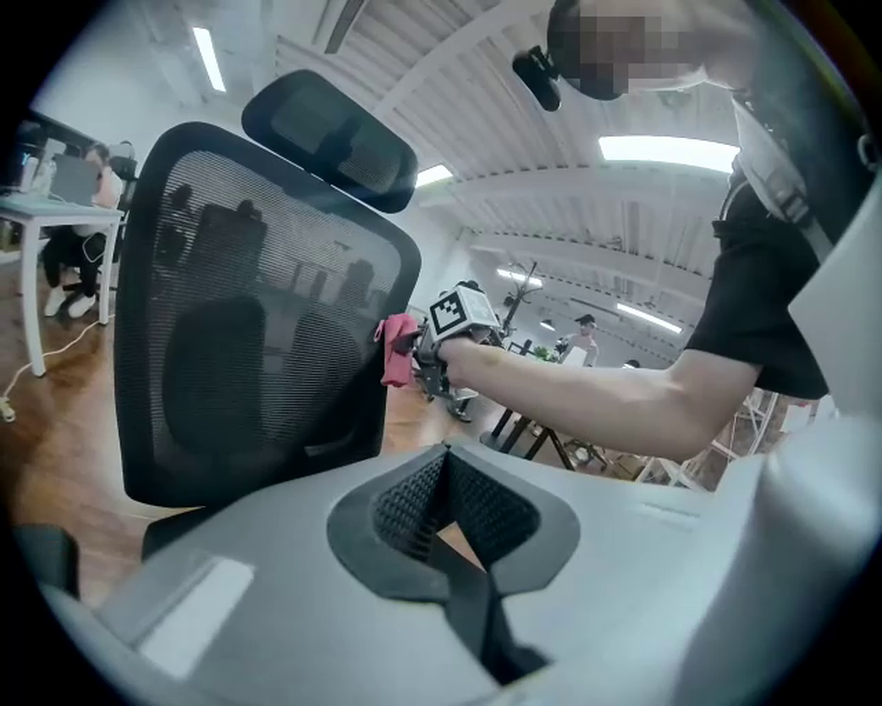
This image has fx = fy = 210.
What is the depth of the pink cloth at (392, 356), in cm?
42.0
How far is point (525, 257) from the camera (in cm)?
440.9
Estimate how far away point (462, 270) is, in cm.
477.3
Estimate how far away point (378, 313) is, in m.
0.391
